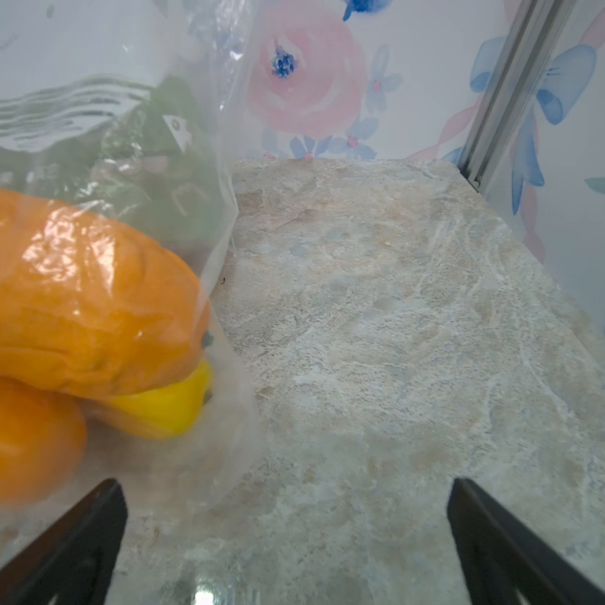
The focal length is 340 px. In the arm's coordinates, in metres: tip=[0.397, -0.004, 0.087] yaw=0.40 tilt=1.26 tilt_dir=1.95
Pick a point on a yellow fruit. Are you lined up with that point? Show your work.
Yellow fruit: pixel (160, 412)
Going straight down, the gripper lands at: (283, 563)
Gap right in the image ≈ -0.054 m
Gap up in the image ≈ 0.039 m
Image right, in the arm's axes = (cos(yaw), sin(yaw)) = (cos(0.40), sin(0.40)) = (0.921, 0.389)
Image up, in the arm's axes = (-sin(yaw), cos(yaw)) = (-0.389, 0.921)
Move = gap right × image right + gap up × image up = -0.054 × (0.921, 0.389) + 0.039 × (-0.389, 0.921) = (-0.065, 0.015) m
Goal = tip + move = (0.397, -0.004) + (-0.065, 0.015) = (0.332, 0.011) m
Length of the move = √((-0.065)² + 0.015²) = 0.067 m
Lined up (within 0.02 m)? 0.067 ≥ 0.02, so no
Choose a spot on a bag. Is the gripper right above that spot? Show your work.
Bag: pixel (33, 202)
Going straight down, the gripper lands at: (283, 563)
Gap right in the image ≈ -0.087 m
Gap up in the image ≈ 0.066 m
Image right, in the arm's axes = (cos(yaw), sin(yaw)) = (cos(0.40), sin(0.40)) = (0.921, 0.389)
Image up, in the arm's axes = (-sin(yaw), cos(yaw)) = (-0.389, 0.921)
Move = gap right × image right + gap up × image up = -0.087 × (0.921, 0.389) + 0.066 × (-0.389, 0.921) = (-0.106, 0.027) m
Goal = tip + move = (0.397, -0.004) + (-0.106, 0.027) = (0.291, 0.023) m
Length of the move = √((-0.106)² + 0.027²) = 0.109 m
Lined up (within 0.02 m)? 0.109 ≥ 0.02, so no
